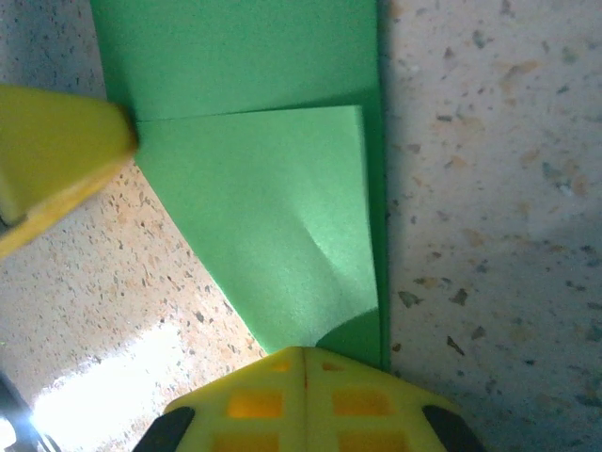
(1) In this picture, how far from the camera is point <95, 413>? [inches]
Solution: About 7.7 inches.
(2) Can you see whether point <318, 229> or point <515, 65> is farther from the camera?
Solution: Point <318, 229>.
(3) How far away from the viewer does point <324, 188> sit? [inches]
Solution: About 3.0 inches.
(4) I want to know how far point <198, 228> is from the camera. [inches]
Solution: About 4.2 inches.
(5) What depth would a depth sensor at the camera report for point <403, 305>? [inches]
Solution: About 2.9 inches.
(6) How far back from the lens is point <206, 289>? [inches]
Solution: About 4.4 inches.
